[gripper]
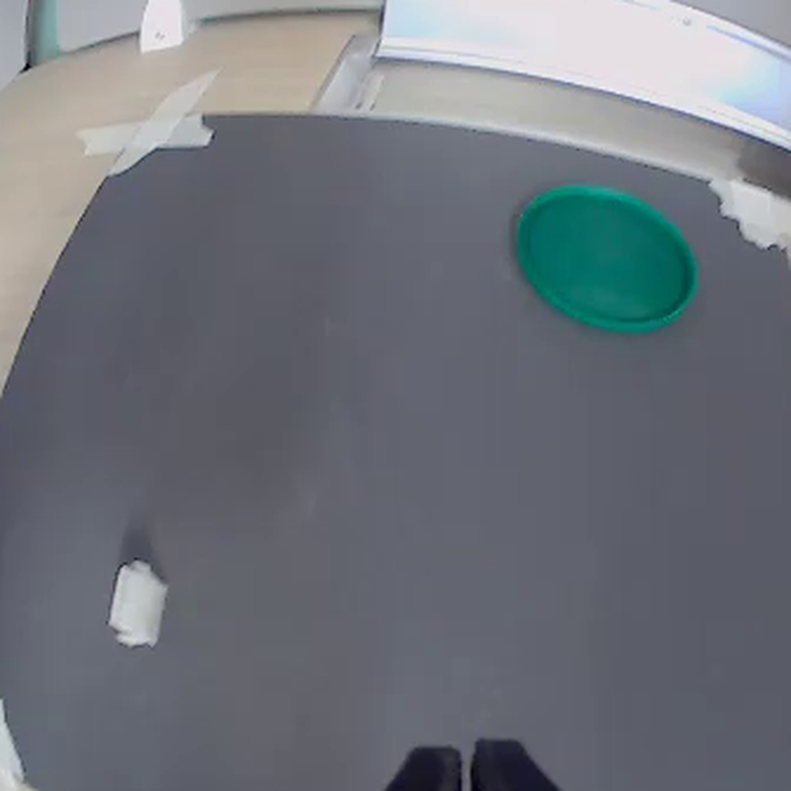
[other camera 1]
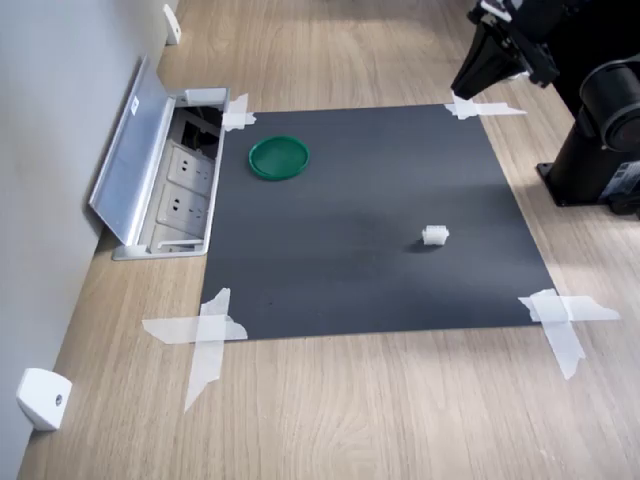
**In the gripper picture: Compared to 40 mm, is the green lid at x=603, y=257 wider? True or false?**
true

